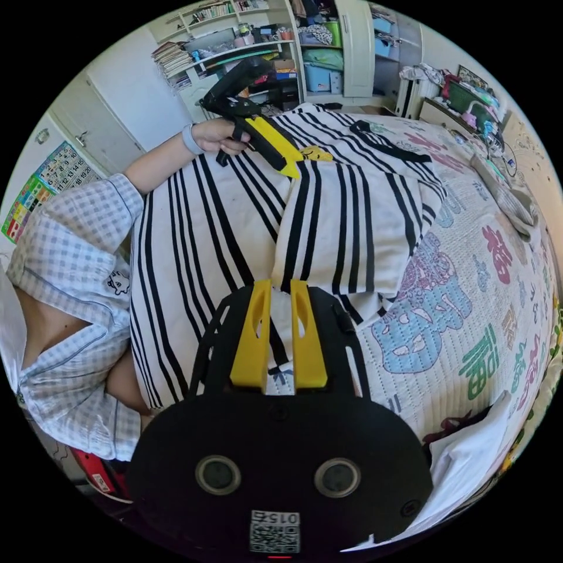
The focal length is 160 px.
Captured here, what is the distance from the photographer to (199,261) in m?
0.21

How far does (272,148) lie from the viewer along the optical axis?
0.19 meters

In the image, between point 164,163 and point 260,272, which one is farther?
point 164,163

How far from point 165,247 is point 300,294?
0.25 m

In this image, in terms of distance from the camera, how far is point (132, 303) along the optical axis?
0.21 m

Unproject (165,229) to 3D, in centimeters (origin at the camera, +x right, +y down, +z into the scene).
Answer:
(-20.1, -9.7, 24.1)

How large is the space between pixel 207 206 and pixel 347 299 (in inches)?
10.00

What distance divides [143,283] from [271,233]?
22.0 centimetres

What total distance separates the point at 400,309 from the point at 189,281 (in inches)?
10.59

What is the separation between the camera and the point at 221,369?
62mm

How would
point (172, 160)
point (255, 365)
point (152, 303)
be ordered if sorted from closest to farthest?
point (255, 365) → point (152, 303) → point (172, 160)

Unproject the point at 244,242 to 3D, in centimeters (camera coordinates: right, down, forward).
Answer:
(-4.6, -5.5, 20.9)

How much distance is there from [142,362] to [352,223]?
369 millimetres

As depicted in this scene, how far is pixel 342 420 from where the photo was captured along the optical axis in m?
0.04

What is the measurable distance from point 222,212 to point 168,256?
0.365 ft

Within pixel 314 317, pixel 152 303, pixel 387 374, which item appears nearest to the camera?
pixel 314 317

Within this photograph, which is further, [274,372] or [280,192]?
[280,192]

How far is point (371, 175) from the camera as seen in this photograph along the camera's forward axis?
0.21m

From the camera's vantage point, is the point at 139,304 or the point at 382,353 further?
the point at 139,304

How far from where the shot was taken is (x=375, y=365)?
149 millimetres

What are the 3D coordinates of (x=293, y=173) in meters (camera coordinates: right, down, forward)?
(0.021, -0.167, 0.215)

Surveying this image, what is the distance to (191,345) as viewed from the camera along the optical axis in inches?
7.31

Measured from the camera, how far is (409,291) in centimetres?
16.2
